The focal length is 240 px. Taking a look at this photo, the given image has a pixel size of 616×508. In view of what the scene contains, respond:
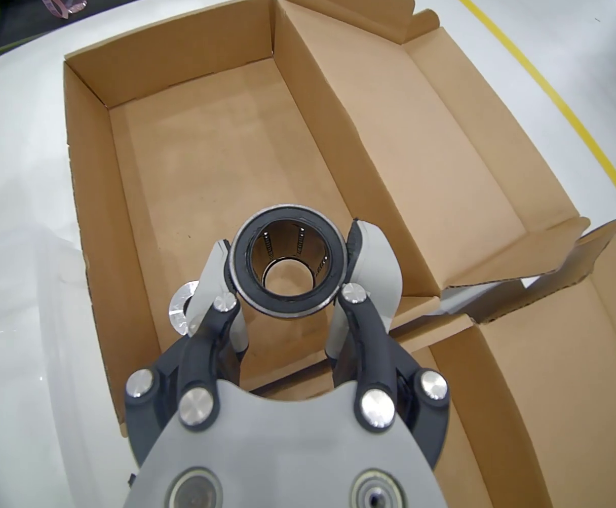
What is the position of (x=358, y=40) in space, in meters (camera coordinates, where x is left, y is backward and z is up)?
(-0.056, -0.246, 0.236)

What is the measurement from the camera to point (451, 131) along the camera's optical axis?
272 mm

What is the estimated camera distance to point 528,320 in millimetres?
170

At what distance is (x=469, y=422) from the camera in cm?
19.1

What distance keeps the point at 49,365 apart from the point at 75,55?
0.925 feet

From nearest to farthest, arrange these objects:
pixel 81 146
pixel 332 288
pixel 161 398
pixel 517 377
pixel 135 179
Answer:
pixel 161 398 < pixel 332 288 < pixel 517 377 < pixel 81 146 < pixel 135 179

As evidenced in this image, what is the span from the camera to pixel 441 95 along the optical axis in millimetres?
292

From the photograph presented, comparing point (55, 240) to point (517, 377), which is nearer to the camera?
point (517, 377)

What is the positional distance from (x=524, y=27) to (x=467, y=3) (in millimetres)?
374

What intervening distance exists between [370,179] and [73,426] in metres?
0.317

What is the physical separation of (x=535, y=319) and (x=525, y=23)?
2124 mm

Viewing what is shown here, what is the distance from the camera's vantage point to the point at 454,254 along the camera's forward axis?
0.555ft

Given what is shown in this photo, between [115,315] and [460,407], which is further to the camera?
[460,407]

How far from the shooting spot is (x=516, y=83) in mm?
1122

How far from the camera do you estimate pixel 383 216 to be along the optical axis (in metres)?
0.185

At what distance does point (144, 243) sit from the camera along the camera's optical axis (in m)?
0.214

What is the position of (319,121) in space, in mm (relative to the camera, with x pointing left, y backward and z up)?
(-9, -223, 127)

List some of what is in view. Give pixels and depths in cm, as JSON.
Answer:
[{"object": "cylindrical bearing", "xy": [242, 267], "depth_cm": 10.5}]
